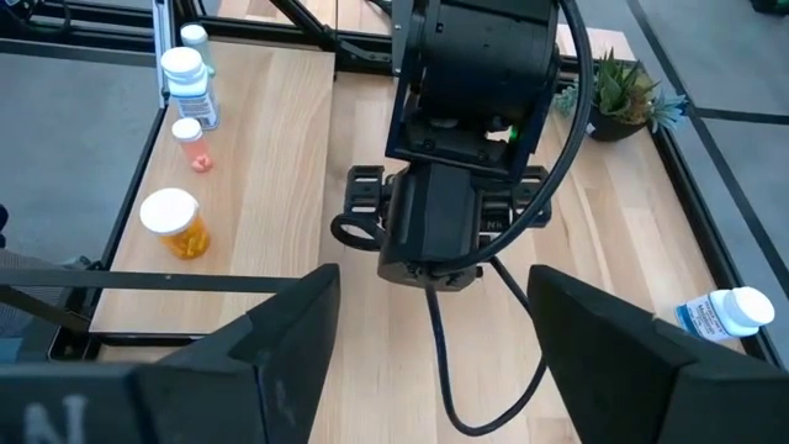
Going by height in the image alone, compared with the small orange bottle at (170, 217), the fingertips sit lower.
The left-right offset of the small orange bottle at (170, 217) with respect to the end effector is 0.204 m to the left.
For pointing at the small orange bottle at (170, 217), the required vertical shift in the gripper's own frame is down.
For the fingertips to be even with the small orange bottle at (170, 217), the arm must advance 0.222 m.
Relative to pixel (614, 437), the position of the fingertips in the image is higher.
